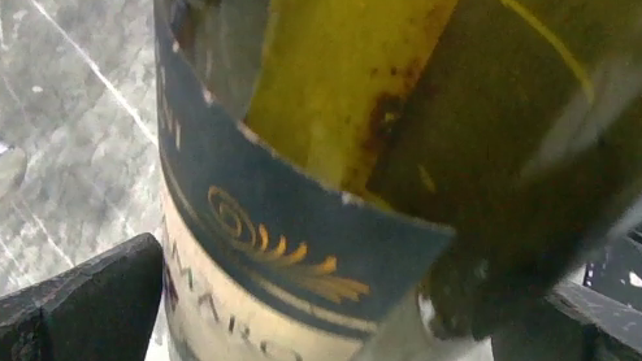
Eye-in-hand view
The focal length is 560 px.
The TCP must translate sideways to align with the bottle near 380,112, by 1.1 centimeters to the right.
